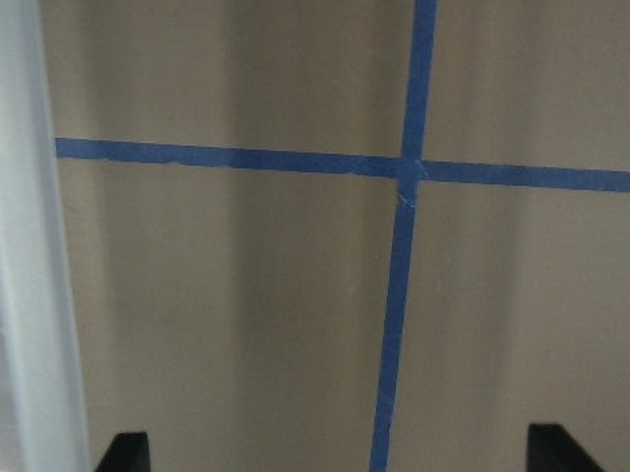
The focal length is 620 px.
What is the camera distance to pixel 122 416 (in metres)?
0.355

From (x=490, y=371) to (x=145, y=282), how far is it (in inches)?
7.45

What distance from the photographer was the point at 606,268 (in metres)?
0.313

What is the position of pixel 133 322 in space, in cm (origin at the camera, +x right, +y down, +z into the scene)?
(-9.9, 4.7, 33.5)

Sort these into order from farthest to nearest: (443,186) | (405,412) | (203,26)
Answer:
1. (405,412)
2. (443,186)
3. (203,26)

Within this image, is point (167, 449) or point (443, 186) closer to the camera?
point (443, 186)

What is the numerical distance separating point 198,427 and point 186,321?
6.7 centimetres

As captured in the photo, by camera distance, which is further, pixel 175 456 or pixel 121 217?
pixel 175 456

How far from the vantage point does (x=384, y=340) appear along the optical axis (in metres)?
0.332

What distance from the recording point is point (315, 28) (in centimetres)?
28.0

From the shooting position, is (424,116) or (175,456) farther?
(175,456)

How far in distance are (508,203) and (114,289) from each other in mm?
208

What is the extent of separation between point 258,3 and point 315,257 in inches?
4.97

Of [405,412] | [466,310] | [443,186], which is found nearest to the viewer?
[443,186]

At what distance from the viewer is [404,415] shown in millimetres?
347

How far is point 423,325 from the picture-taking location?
0.328m

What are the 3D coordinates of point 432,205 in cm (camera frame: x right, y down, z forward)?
(5.8, -1.5, 30.6)

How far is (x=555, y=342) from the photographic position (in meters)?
0.328

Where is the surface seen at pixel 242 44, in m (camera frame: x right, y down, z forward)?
(-0.034, -0.089, 0.284)

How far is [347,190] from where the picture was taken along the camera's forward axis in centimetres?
30.5

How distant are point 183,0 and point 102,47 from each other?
4.5cm

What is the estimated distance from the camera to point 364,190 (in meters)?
0.305

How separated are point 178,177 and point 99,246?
5.8 cm
